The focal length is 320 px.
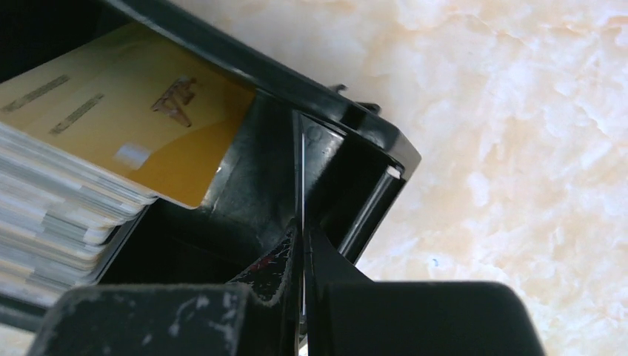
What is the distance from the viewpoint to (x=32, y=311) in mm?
109

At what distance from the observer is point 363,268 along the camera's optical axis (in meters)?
0.213

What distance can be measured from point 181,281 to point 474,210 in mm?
189

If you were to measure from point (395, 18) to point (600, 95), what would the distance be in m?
0.150

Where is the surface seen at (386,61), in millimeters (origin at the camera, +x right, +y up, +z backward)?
(40, 67, -180)

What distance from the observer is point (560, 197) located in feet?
0.732

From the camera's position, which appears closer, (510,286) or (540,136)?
(540,136)

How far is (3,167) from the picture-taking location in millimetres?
89

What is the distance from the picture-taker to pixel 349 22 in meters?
0.171

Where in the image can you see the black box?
[348, 133]

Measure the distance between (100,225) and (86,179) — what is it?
16 millimetres

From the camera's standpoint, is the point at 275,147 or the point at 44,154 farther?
the point at 275,147

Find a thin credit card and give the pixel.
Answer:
(302, 170)

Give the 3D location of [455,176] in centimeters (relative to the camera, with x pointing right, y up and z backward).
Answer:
(9.1, 0.2, -20.6)

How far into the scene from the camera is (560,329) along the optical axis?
0.258 metres

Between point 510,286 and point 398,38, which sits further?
point 510,286

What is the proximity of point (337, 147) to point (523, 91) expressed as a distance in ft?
0.406

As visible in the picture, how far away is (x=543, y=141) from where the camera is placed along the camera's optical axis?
0.209 m

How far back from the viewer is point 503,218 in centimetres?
22.0
